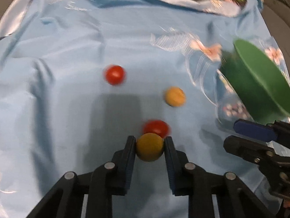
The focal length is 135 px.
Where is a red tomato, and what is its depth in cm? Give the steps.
Pixel: (156, 128)
Endpoints: (144, 125), (170, 131)
Size in pixels = sqrt((170 - 144)**2 + (131 - 125)**2) = 27 px
Actual size ~ 2.9 cm
Distance = focal length * actual size / size in pixels = 135 * 2.9 / 27 = 14.5 cm
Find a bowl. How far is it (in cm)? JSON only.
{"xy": [261, 85], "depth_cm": 14.6}
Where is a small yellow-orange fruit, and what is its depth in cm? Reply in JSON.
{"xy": [149, 147], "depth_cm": 10.4}
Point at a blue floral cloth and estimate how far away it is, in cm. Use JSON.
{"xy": [52, 105], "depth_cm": 14.0}
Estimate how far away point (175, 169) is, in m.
0.075
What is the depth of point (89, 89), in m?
0.167
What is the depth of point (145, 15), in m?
0.326
